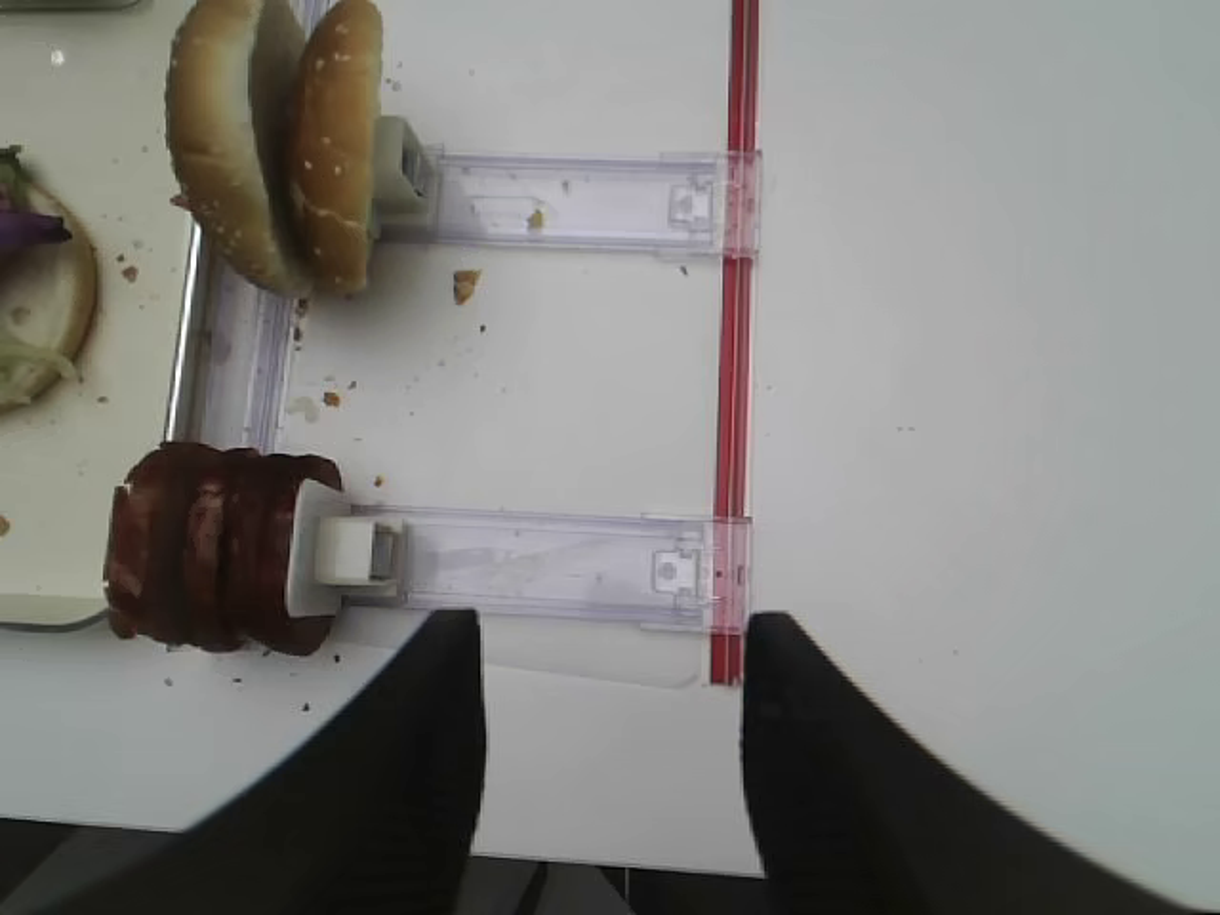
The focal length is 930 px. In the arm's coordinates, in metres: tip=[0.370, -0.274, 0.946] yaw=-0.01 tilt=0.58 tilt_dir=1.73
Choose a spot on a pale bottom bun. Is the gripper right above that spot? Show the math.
Pale bottom bun: pixel (48, 281)
Going straight down, the gripper lands at: (671, 638)
Gap right in the picture: about -0.211 m
Gap up in the picture: about 0.120 m
Picture right, in the arm's axes = (cos(yaw), sin(yaw)) = (cos(-0.01), sin(-0.01)) = (1.000, -0.010)
Picture up, in the arm's axes = (-sin(yaw), cos(yaw)) = (0.010, 1.000)
Move = gap right * picture right + gap up * picture up = -0.211 * (1.000, -0.010) + 0.120 * (0.010, 1.000) = (-0.210, 0.122) m
Goal = tip + move = (0.370, -0.274) + (-0.210, 0.122) = (0.160, -0.152) m
Length of the move = sqrt((-0.210)^2 + 0.122^2) = 0.243 m
Lined up (within 0.02 m)? 0.243 >= 0.02, so no
